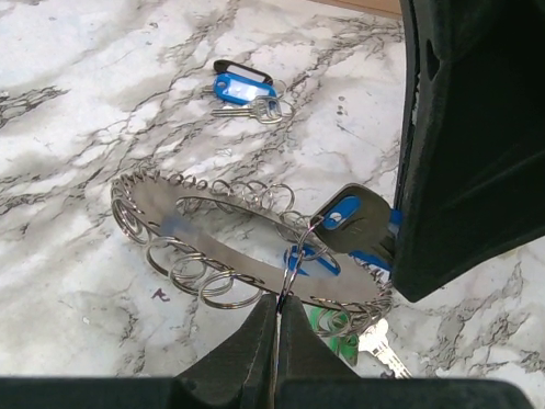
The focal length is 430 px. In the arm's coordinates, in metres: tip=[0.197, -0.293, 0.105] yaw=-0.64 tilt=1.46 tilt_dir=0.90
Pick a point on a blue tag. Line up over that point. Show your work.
Blue tag: pixel (235, 89)
Spot straight below the gripper: (246, 381)
Error right in the picture ≈ -0.025 m
Error up in the picture ≈ 0.216 m
Picture right, in the arm's axes = (cos(yaw), sin(yaw)) = (cos(-0.64), sin(-0.64)) = (0.802, -0.597)
Picture up, in the arm's axes = (-sin(yaw), cos(yaw)) = (0.597, 0.802)
Move = error right × picture right + error up × picture up = -0.025 × (0.802, -0.597) + 0.216 × (0.597, 0.802) = (0.109, 0.188) m
Target = tip + move = (0.197, -0.293) + (0.109, 0.188) = (0.306, -0.105) m
Distance to move = √(0.109² + 0.188²) = 0.217 m
Lined up to begin with (within 0.02 m)? 0.217 ≥ 0.02, so no
